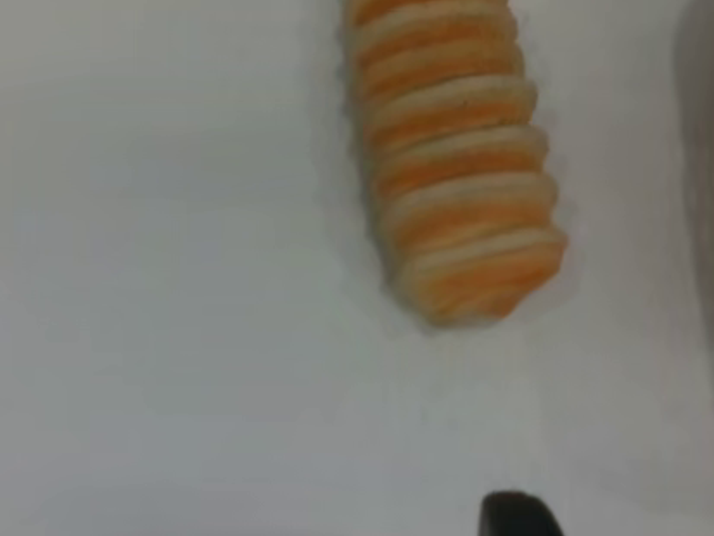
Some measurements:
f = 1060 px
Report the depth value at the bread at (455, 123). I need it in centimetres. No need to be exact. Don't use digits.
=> thirty-six centimetres
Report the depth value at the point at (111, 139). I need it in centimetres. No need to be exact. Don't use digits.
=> thirty-nine centimetres
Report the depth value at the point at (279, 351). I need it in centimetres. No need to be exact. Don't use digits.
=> thirty-seven centimetres
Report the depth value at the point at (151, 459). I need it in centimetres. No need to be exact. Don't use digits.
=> thirty-six centimetres
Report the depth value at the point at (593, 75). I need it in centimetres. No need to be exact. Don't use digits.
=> forty-two centimetres
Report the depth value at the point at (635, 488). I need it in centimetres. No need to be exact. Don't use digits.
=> thirty-seven centimetres
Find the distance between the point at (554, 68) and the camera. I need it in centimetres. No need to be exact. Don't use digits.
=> forty-two centimetres
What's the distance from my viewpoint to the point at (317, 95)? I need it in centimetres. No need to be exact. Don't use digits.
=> forty-one centimetres
